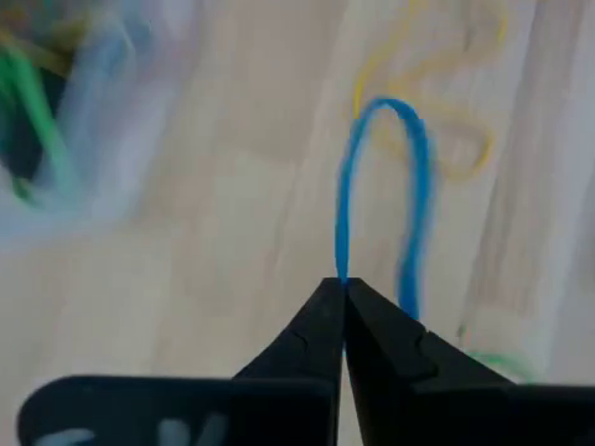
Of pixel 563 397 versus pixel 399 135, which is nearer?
pixel 563 397

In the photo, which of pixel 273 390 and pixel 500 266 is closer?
pixel 273 390

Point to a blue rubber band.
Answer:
[387,174]

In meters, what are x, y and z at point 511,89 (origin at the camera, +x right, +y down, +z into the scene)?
(0.106, -0.066, 0.199)

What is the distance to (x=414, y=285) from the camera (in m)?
0.192

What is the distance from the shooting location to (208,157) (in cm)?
19.1

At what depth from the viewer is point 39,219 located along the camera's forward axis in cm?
18.6

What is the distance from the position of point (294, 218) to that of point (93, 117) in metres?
0.105

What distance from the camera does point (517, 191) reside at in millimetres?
196

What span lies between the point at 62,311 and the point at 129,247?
4.3 cm

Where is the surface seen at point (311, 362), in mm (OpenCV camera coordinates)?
(2, 22, 62)

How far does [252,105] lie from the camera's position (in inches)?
7.60

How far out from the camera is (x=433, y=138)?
196 millimetres

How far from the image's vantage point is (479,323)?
0.192 meters

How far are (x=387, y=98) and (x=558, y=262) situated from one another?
0.116 metres

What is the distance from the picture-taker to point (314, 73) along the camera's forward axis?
7.68 inches

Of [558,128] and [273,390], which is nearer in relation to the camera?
[273,390]

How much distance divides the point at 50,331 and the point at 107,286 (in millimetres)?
33
